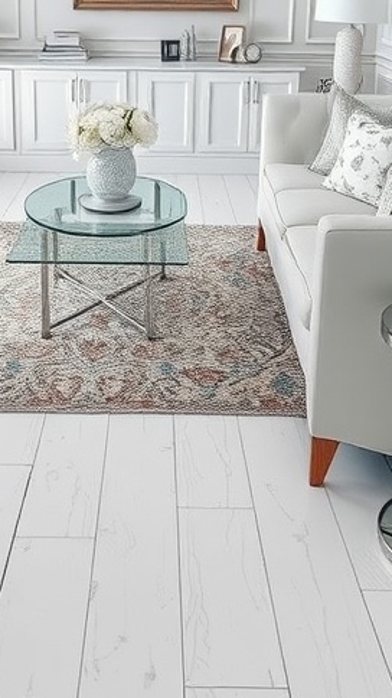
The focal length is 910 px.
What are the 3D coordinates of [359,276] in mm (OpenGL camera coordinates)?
(420, 192, -2388)

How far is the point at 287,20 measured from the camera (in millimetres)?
5945

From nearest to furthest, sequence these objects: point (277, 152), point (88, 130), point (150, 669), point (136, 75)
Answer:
point (150, 669)
point (88, 130)
point (277, 152)
point (136, 75)

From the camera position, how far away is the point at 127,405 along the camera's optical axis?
3.02 metres

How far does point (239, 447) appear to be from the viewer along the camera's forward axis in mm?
2839

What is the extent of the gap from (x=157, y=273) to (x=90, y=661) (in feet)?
7.57

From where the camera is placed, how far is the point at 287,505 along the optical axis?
257 cm

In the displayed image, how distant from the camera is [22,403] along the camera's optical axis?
2999 millimetres

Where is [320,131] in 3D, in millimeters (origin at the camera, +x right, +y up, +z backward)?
(614, 1062, -4413)

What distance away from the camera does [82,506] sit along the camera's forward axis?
2514 millimetres

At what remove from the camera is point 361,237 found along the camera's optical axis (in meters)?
2.34

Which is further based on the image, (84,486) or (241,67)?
(241,67)

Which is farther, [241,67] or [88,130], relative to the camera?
[241,67]

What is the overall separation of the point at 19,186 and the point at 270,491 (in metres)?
3.50

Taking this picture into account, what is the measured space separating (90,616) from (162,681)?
24 cm

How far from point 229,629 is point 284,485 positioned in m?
0.62

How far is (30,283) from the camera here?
398 cm

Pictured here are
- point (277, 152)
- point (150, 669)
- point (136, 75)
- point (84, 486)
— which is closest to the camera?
point (150, 669)

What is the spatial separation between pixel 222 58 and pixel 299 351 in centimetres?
349

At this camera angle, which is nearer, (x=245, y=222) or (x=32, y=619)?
(x=32, y=619)

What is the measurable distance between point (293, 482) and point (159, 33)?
412cm

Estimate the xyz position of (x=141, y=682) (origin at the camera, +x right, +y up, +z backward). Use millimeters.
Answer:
(-113, -654, -1956)

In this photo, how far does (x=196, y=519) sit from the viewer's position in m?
2.48
